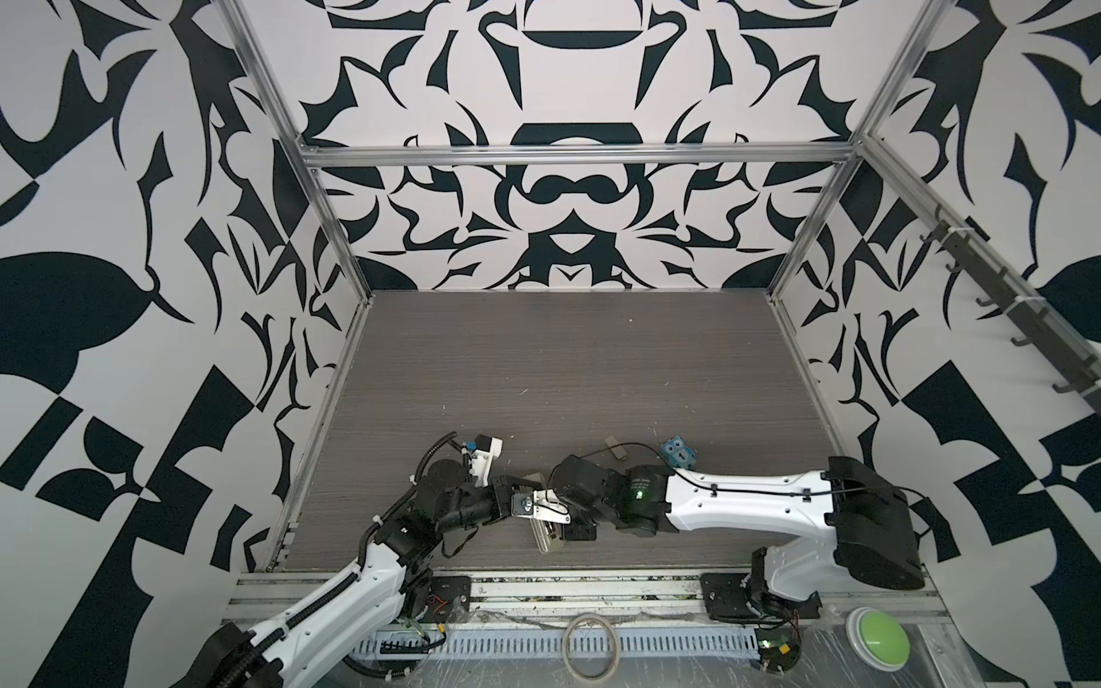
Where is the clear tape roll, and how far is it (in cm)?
(617, 649), 69.4 cm
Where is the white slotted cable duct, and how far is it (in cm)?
(698, 641), 72.1 cm
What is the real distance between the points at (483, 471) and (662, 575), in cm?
37.8
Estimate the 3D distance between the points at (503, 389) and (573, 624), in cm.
49.9
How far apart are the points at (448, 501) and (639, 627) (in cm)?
39.7
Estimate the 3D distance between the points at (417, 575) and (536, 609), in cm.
23.8
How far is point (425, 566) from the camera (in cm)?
63.6
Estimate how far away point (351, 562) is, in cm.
56.6
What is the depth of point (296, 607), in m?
0.494
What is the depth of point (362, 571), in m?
0.553
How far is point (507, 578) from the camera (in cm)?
78.7
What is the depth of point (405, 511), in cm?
67.1
